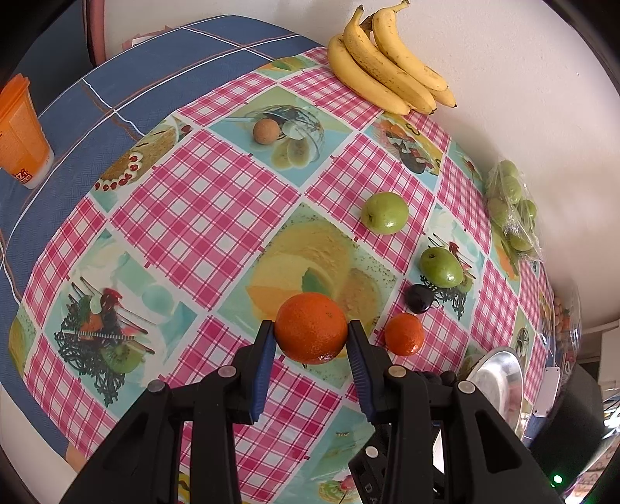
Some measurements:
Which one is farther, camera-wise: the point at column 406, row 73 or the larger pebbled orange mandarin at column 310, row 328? the point at column 406, row 73
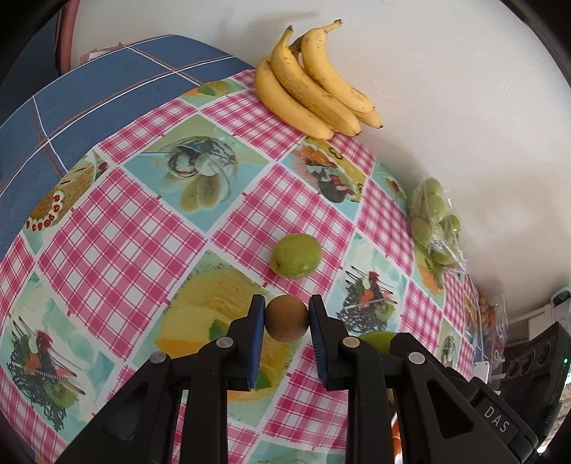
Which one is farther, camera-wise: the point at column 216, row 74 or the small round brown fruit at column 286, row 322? the point at column 216, row 74
